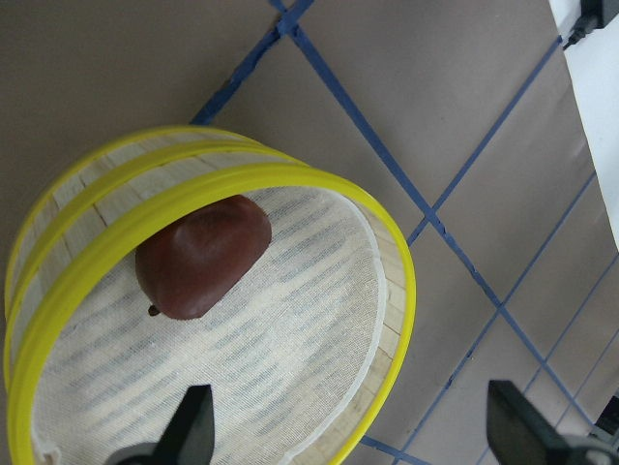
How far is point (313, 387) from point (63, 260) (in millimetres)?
200

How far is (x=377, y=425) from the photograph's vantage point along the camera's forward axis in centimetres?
58.1

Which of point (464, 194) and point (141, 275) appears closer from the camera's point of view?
point (141, 275)

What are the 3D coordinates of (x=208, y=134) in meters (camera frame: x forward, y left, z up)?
(0.282, 0.068, 0.061)

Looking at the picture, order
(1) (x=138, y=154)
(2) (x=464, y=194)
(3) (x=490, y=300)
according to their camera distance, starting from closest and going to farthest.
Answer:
(1) (x=138, y=154), (2) (x=464, y=194), (3) (x=490, y=300)

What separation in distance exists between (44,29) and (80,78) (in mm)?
28

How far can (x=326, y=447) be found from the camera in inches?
12.77

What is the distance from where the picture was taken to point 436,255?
50.6 centimetres

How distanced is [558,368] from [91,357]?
83.8 centimetres

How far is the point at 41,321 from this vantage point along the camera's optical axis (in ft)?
0.57

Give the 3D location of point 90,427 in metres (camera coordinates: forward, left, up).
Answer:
(0.236, 0.119, -0.103)

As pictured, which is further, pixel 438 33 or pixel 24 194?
pixel 438 33

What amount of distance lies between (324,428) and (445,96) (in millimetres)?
303

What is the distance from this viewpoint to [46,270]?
7.68 inches

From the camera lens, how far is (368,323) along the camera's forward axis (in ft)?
1.05

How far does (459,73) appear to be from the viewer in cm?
41.4

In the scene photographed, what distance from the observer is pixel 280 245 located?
0.27m

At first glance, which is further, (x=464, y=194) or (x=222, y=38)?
(x=464, y=194)

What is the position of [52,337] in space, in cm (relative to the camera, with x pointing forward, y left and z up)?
(17.5, 10.3, -4.1)

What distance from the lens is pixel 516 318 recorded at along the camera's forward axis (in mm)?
683

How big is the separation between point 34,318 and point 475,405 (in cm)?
70.5

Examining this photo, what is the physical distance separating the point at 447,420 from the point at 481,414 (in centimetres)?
10.0

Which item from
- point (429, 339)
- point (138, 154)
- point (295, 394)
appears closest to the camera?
point (138, 154)
